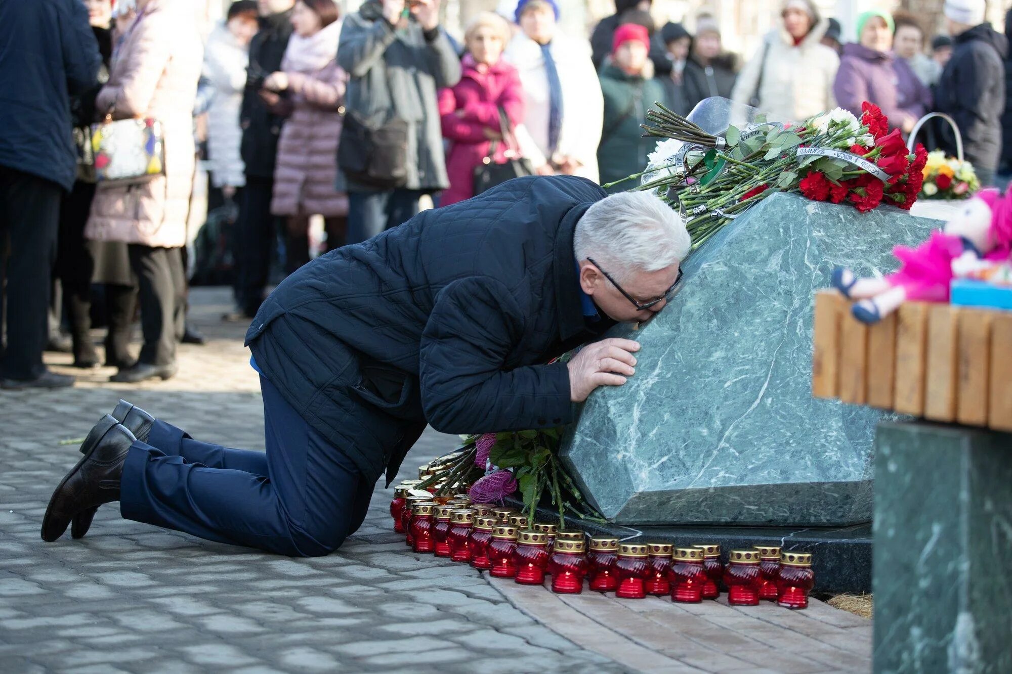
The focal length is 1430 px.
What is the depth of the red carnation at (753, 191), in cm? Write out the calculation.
Edges: (739, 198), (768, 185)
Physical size ≈ 10.2 cm
Apparent size = √((768 − 739)² + (198 − 185)²) = 32 px
Distance from the camera = focal length × physical size / apparent size = 1430 × 10.2 / 32 = 455.8 cm
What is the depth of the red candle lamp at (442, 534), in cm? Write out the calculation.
Edges: (443, 505), (438, 556)
Physical size ≈ 16.4 cm
Apparent size = √((443 − 438)² + (556 − 505)²) = 51 px
Distance from the camera = focal length × physical size / apparent size = 1430 × 16.4 / 51 = 459.8 cm
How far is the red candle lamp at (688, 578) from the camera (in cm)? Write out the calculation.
Edges: (688, 547), (688, 602)
Physical size ≈ 15.7 cm
Apparent size = 602 − 547 = 55 px
Distance from the camera = focal length × physical size / apparent size = 1430 × 15.7 / 55 = 408.2 cm
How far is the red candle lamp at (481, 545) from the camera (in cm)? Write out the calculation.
Edges: (484, 515), (476, 568)
Physical size ≈ 16.5 cm
Apparent size = √((484 − 476)² + (568 − 515)²) = 54 px
Distance from the camera = focal length × physical size / apparent size = 1430 × 16.5 / 54 = 436.9 cm
